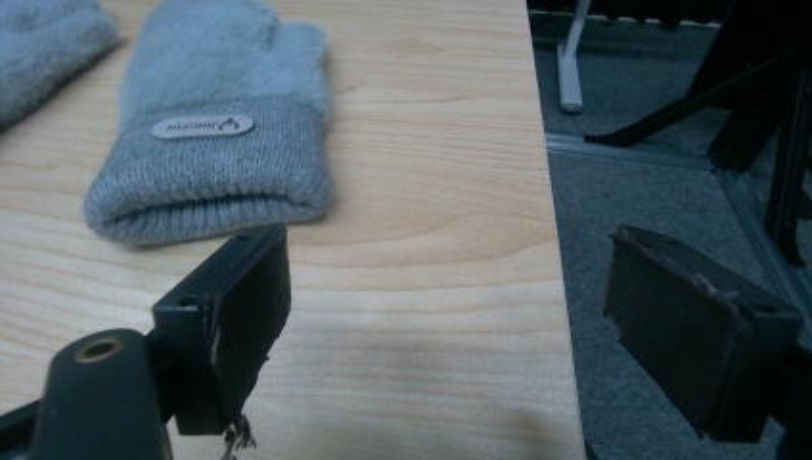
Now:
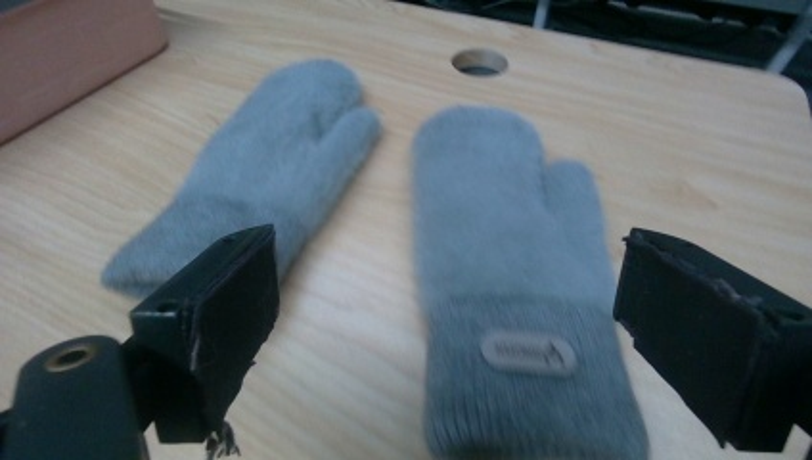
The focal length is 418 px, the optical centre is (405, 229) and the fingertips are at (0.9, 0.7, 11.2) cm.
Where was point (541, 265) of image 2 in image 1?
[237, 73]
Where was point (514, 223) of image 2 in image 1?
[216, 49]
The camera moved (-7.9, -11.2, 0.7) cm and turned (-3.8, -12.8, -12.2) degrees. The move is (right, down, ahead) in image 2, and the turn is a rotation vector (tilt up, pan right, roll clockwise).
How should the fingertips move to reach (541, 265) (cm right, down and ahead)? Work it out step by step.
Same point in image 1: (237, 73)
Lens distortion: small
With the camera's turn undone = (237, 73) rotated by (3.8, 12.8, 12.2) degrees = (372, 28)
Disparity in y = 28 - 265 = -237 px
Pixels from centre = 28 - 229 = -201 px
Depth = (focal length * move down - pixels from centre * move ahead) / disparity = (418 * (-11.2) - (-201) * 0.7) / (-237) = (-4681.6 - (-140.7)) / (-237) = -4540.9 / (-237) = 19.2 cm
Right of the camera = (x - centre x) * depth / focal length = (541 - 405) * 19.2 / 418 = 6.2 cm
Down from the camera = (y - centre y) * depth / focal length = (265 - 229) * 19.2 / 418 = 1.7 cm
Offset = (right, down, depth) - fingertips = (6.2, 1.7, 19.2) - (0.9, 0.7, 11.2) = (5.3, 1.0, 8.0) cm
If I closed now, would that point be between the fingertips? no
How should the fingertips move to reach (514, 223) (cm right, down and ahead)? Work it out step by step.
Same point in image 1: (216, 49)
Lens distortion: small
With the camera's turn undone = (216, 49) rotated by (3.8, 12.8, 12.2) degrees = (358, 2)
Disparity in y = 2 - 223 = -221 px
Pixels from centre = 2 - 229 = -227 px
Depth = (focal length * move down - pixels from centre * move ahead) / disparity = (418 * (-11.2) - (-227) * 0.7) / (-221) = (-4681.6 - (-158.9)) / (-221) = -4522.7 / (-221) = 20.5 cm
Right of the camera = (x - centre x) * depth / focal length = (514 - 405) * 20.5 / 418 = 5.3 cm
Down from the camera = (y - centre y) * depth / focal length = (223 - 229) * 20.5 / 418 = -0.3 cm
Offset = (right, down, depth) - fingertips = (5.3, -0.3, 20.5) - (0.9, 0.7, 11.2) = (4.4, -1.0, 9.3) cm
If I closed now, would that point be between the fingertips? no
